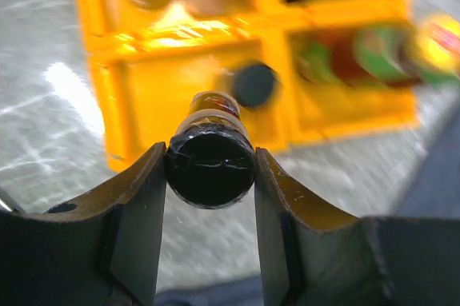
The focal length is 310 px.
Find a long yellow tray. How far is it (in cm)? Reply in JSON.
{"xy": [182, 57], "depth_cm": 35.1}
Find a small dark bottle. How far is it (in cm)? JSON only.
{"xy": [210, 165], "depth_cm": 13.6}
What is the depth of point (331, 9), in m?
0.294
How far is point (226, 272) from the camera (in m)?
0.389
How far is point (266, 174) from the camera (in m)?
0.110
